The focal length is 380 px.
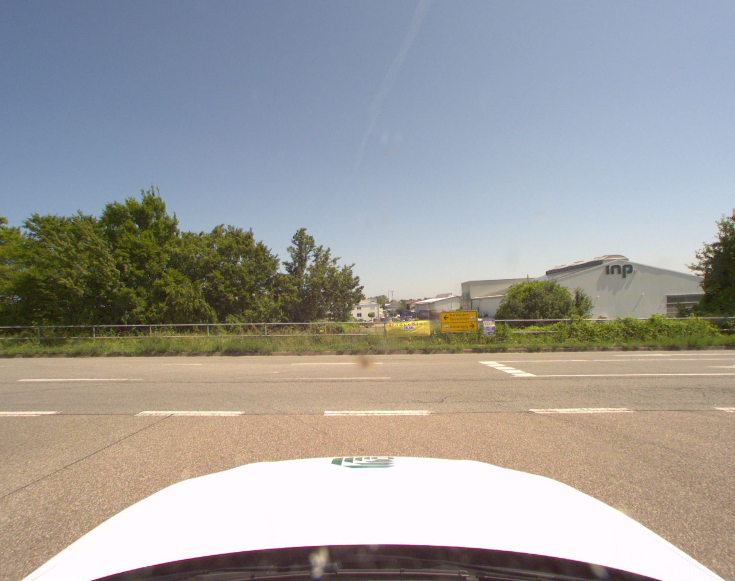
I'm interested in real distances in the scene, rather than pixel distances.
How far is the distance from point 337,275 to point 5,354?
617 inches

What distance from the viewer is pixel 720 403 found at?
6.22m

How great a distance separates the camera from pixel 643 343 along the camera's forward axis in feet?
53.9

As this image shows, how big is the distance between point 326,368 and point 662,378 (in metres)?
8.21

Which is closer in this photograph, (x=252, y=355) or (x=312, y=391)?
(x=312, y=391)

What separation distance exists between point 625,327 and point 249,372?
1791 centimetres

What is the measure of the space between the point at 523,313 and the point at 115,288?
1099 inches

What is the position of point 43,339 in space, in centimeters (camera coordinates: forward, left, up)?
(1928, 1682, -251)

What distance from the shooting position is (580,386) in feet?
25.8

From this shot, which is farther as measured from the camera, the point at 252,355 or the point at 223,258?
the point at 223,258

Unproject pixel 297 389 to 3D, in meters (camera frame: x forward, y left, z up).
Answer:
(7.67, 1.44, -1.99)

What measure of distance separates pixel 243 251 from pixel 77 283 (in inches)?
331

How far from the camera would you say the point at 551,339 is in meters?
18.8

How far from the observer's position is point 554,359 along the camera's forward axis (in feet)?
42.3

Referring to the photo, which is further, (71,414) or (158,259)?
(158,259)

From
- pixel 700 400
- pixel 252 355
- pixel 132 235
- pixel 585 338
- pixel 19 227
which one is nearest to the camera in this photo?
pixel 700 400

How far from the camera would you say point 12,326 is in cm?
2072

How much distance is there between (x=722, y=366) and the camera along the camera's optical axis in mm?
10601

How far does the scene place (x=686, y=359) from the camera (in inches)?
484

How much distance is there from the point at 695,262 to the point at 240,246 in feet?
88.0

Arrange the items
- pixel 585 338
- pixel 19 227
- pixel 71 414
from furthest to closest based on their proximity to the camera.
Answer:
1. pixel 19 227
2. pixel 585 338
3. pixel 71 414

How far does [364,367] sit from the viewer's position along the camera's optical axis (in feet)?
36.7

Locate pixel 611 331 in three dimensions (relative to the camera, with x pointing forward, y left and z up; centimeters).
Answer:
(1877, -1171, -199)
